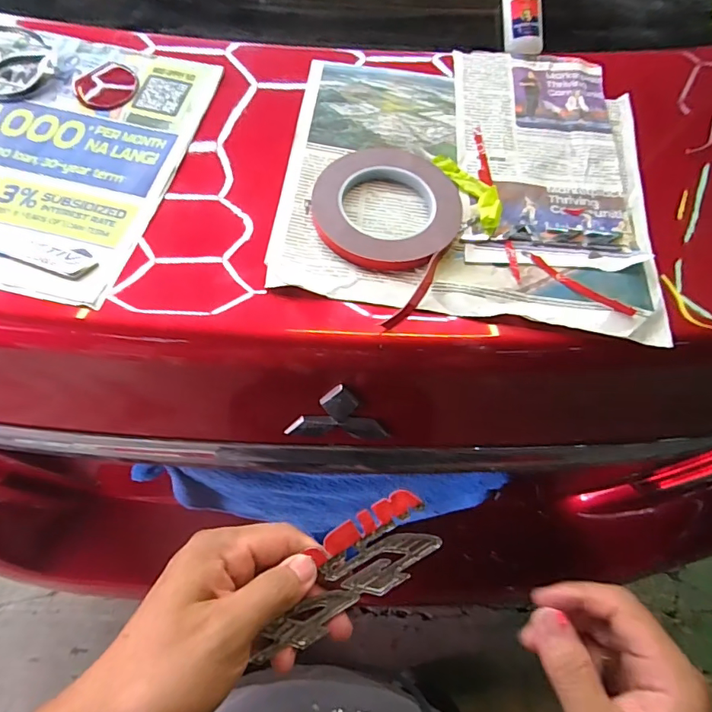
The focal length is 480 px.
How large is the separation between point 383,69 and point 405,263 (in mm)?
243

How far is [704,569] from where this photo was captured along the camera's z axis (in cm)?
151.7

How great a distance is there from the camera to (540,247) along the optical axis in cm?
41.2

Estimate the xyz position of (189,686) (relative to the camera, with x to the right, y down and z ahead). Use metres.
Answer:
(-0.075, 0.148, 0.215)

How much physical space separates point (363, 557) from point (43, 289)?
30.2cm

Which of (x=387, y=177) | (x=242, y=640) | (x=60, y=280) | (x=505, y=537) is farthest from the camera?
(x=505, y=537)

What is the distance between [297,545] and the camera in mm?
282

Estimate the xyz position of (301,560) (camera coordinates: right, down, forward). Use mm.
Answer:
(-31, 116, 275)

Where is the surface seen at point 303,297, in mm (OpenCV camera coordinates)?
(-40, -45, 367)

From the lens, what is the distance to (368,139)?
0.453 metres

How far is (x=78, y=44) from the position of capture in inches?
18.78

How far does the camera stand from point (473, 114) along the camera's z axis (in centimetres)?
47.5

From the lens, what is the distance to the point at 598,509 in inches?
29.68

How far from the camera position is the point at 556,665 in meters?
0.263

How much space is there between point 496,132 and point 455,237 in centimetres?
14.6

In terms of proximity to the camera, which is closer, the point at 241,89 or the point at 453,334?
the point at 453,334

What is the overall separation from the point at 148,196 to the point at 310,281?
16.4 cm

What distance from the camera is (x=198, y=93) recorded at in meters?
0.460

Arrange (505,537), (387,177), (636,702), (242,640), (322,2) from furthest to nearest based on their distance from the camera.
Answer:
(505,537)
(322,2)
(387,177)
(636,702)
(242,640)

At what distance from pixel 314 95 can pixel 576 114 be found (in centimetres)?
26.1

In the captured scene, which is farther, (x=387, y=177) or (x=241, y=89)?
(x=241, y=89)

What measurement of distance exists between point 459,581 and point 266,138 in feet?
2.334

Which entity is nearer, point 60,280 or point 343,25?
point 60,280
